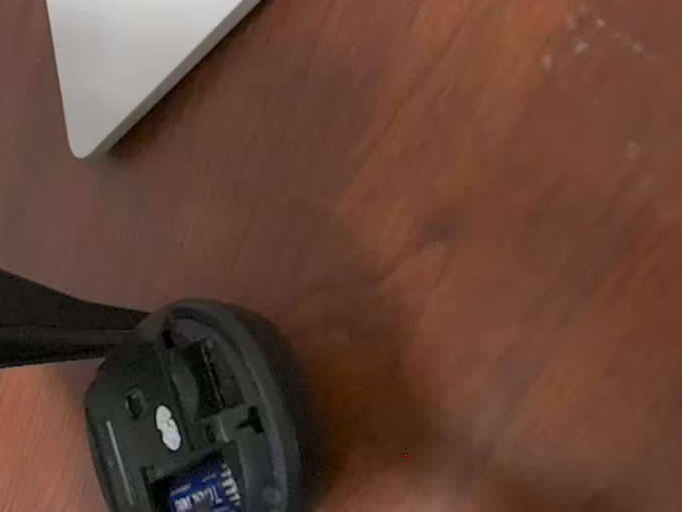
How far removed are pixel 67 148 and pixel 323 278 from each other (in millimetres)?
141

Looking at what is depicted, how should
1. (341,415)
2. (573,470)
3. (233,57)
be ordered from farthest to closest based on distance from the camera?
(233,57), (341,415), (573,470)

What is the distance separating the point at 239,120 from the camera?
0.200 meters

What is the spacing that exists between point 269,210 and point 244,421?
0.063 m

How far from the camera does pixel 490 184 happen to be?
153 mm

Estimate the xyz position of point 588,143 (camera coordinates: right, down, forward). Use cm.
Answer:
(4.2, -1.8, 14.3)

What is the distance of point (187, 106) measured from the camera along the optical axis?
0.215 meters

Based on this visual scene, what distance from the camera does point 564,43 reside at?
0.149m

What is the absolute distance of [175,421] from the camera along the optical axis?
154 mm

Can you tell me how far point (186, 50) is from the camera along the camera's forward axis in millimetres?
207

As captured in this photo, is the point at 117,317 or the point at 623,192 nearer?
the point at 623,192

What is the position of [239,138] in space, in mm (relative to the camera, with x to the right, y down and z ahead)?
(-31, -31, 199)

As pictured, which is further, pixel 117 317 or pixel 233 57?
pixel 233 57

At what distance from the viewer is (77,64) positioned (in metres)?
0.242

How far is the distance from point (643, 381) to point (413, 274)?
0.159ft

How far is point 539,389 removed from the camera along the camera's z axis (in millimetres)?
141

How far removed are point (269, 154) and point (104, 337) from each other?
65mm

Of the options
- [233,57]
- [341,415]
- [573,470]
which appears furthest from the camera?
[233,57]

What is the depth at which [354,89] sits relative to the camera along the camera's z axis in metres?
0.176

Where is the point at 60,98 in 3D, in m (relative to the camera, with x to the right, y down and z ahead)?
(-0.116, -0.061, 0.267)

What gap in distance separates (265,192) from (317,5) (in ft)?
0.149

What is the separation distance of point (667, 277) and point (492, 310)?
3.0cm
